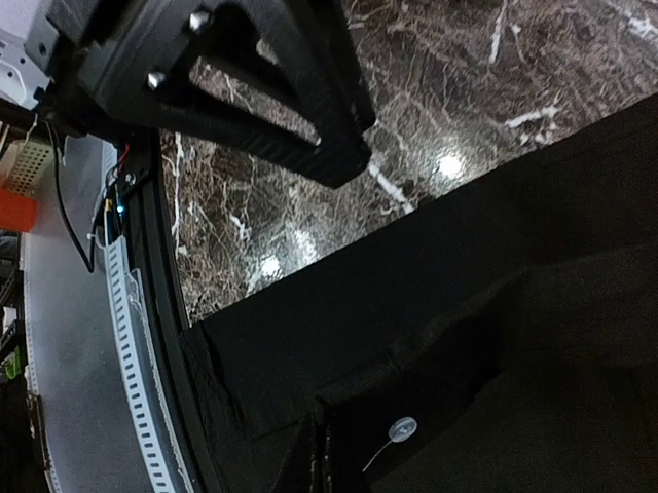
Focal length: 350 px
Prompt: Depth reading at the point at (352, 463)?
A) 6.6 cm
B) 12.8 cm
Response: A

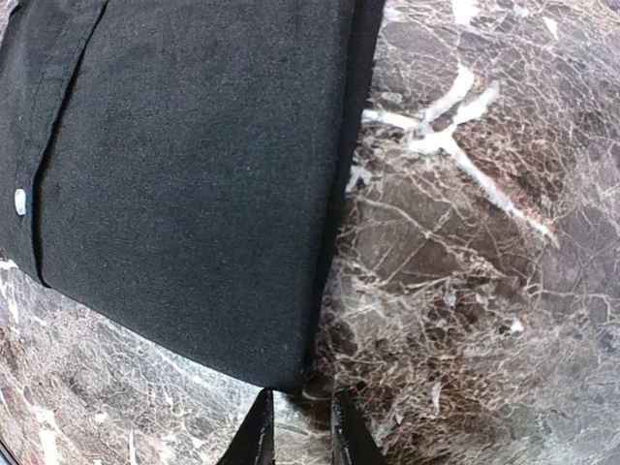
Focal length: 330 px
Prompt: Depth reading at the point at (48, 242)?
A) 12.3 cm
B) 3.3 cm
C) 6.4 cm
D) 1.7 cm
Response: A

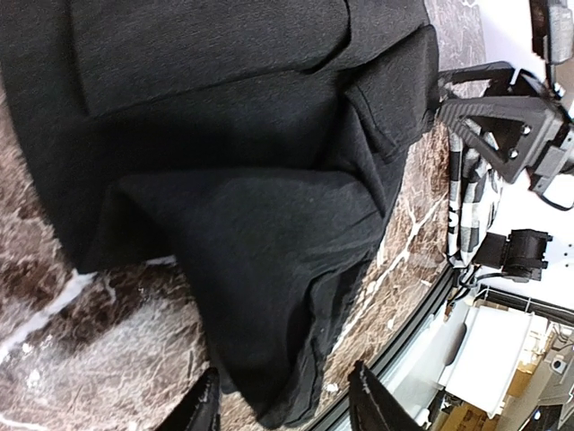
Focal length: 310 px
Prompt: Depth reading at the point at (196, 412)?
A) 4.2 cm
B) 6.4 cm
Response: B

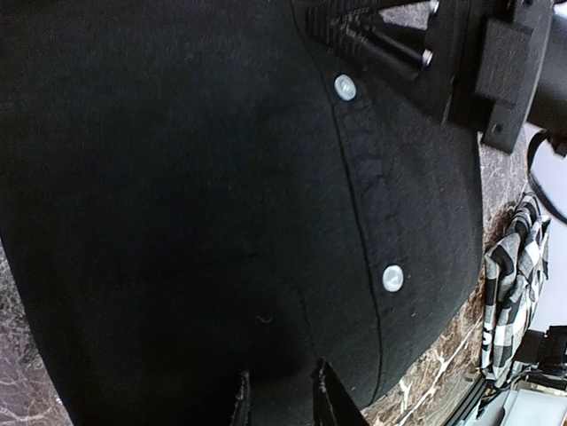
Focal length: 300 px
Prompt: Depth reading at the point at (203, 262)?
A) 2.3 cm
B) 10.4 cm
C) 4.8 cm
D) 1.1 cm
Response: B

